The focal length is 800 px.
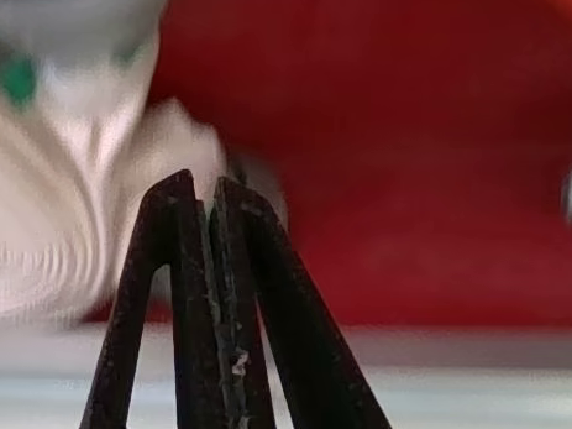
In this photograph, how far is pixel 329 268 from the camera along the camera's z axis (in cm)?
49.4

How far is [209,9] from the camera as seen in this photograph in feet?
1.351

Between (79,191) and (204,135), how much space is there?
0.415 feet

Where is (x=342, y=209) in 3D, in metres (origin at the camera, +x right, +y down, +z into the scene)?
(0.033, -0.003, 0.510)

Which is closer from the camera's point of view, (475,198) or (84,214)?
(84,214)

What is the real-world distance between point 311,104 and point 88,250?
0.562 feet

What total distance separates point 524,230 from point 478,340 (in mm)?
73

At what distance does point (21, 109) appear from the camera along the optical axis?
317mm

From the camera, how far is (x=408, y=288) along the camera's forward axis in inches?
18.96

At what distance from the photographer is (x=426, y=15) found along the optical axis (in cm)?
41.5

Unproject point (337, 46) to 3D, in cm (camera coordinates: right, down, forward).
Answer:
(2.5, -8.8, 43.5)

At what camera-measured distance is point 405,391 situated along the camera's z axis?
0.438 m

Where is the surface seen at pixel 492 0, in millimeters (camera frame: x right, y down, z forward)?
(96, -102, 407)

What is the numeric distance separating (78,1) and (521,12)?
230 millimetres

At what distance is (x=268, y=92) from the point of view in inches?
18.46

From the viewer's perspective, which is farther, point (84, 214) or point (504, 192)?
point (504, 192)

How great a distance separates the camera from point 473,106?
470 millimetres

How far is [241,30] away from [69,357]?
7.68 inches

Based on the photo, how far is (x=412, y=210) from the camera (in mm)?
500

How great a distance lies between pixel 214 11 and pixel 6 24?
152mm
